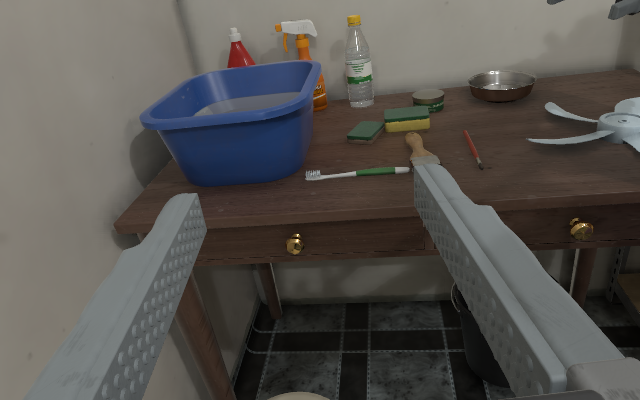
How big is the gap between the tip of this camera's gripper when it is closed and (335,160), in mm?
709

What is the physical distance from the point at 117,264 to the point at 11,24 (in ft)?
2.224

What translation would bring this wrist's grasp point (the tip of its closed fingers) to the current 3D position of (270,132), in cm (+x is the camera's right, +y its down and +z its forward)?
(-8.1, -11.7, 59.4)

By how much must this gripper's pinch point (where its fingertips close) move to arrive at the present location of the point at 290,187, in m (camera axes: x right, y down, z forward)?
(-0.049, -0.022, 0.632)

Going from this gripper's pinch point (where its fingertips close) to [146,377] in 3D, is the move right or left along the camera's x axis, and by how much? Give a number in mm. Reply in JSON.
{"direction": "left", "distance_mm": 36}

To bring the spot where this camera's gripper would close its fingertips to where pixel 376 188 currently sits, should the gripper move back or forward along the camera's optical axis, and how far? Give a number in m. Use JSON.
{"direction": "forward", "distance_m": 0.583}

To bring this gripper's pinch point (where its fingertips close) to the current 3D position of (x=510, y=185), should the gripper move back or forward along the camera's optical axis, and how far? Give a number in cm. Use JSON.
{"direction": "forward", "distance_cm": 53.0}

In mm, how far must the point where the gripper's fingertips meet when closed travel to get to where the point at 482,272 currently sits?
80

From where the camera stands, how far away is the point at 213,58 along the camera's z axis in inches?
47.00

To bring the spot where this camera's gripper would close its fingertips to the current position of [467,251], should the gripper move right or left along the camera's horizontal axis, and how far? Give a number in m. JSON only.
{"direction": "right", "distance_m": 0.042}

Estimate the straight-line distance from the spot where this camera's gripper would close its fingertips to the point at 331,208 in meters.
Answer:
0.549

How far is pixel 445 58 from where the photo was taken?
1129 millimetres

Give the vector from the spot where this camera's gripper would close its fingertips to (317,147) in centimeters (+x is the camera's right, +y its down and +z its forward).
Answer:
(-0.1, -11.2, 77.3)

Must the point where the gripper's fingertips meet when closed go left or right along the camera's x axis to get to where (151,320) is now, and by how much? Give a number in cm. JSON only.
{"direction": "left", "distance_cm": 3.7}

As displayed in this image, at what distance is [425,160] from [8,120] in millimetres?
641

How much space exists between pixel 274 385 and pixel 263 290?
366 mm

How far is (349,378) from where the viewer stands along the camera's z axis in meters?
1.324

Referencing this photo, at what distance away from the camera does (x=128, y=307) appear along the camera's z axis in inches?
4.15

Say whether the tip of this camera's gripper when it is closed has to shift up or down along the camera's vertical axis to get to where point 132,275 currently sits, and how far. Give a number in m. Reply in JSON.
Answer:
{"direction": "down", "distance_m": 0.020}

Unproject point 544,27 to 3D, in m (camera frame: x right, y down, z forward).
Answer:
(0.546, -0.419, 1.068)
